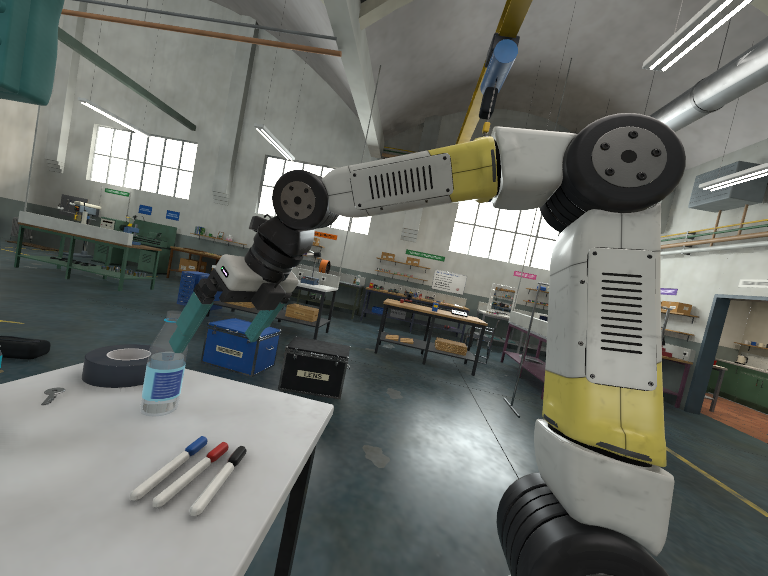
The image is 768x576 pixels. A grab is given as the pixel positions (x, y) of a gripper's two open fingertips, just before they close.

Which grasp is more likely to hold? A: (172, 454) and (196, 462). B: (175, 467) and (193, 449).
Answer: A

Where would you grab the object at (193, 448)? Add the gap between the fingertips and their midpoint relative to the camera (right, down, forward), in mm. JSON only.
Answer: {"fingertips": [[170, 457], [195, 466]], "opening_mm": 46, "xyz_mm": [-321, 277, 453]}

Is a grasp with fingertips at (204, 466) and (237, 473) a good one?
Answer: No

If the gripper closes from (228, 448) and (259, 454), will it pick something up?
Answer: No

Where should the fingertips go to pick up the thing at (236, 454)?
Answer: [[208, 478], [232, 483]]

